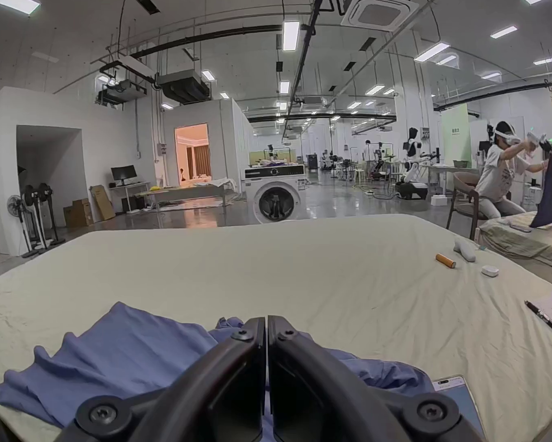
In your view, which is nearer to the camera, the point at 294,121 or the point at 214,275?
the point at 214,275

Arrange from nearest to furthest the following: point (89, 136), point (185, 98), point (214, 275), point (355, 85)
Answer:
point (214, 275) → point (89, 136) → point (185, 98) → point (355, 85)

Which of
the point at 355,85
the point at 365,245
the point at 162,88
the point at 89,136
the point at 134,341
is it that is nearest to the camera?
the point at 134,341

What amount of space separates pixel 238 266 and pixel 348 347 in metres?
0.428

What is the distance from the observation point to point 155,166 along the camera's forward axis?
6.227 m

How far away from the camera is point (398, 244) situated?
2.457 ft

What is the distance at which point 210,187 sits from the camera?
83.50 inches

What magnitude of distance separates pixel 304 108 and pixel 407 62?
4154 millimetres

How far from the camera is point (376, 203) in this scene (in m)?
4.442

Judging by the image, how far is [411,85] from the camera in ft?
18.422

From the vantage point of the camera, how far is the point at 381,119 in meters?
7.486

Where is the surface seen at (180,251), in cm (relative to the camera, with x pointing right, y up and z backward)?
(-37.3, -12.1, -84.7)

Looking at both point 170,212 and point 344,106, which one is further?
point 344,106

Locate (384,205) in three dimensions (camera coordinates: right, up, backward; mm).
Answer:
(2121, 304, -4193)

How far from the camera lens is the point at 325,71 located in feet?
26.281

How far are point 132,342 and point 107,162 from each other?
6.545 m

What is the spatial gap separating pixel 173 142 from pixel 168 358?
762.3cm

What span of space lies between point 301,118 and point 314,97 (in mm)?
1045

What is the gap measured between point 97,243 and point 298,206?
5.861ft

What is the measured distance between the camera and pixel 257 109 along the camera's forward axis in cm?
848.5

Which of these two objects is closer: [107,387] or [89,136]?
[107,387]

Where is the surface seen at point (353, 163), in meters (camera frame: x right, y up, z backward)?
(2.806, 2.067, -7.861)

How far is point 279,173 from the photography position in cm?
221.1
